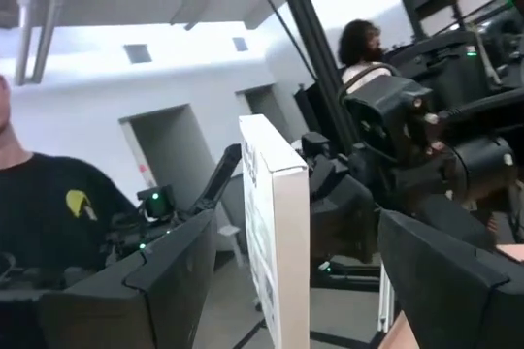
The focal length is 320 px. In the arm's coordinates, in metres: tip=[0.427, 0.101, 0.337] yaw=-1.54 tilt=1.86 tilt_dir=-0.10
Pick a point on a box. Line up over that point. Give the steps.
Box: pixel (276, 233)
Where the gripper would land: (303, 229)
Gap right in the image ≈ -0.010 m
Gap up in the image ≈ 0.008 m
Image right, in the arm's axes = (cos(yaw), sin(yaw)) = (cos(-1.54), sin(-1.54)) = (0.031, -1.000)
Image up, in the arm's axes = (-sin(yaw), cos(yaw)) = (1.000, 0.031)
Move = gap right × image right + gap up × image up = -0.010 × (0.031, -1.000) + 0.008 × (1.000, 0.031) = (0.008, 0.010) m
Target = tip + move = (0.427, 0.101) + (0.008, 0.010) = (0.435, 0.111) m
Distance to move = √(0.008² + 0.010²) = 0.013 m
Lined up already (within 0.02 m)? 0.013 < 0.02, so yes
